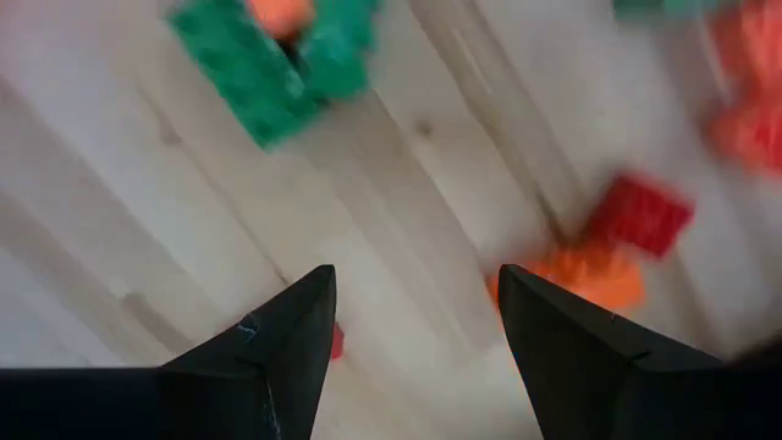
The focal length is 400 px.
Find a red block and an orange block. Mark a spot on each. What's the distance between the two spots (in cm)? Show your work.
Red block: pixel (642, 215), depth ≈ 17.7 cm
Orange block: pixel (588, 268), depth ≈ 18.0 cm
Difference in the image plane ≈ 3.3 cm
Depth difference = 18.0 − 17.7 = 0.3 cm
Straight-line distance = √(difference in the image plane² + depth difference²) = √(3.3² + 0.3²) = 3.3 cm
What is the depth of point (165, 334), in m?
0.23
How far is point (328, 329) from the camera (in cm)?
9.3
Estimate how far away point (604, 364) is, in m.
0.07
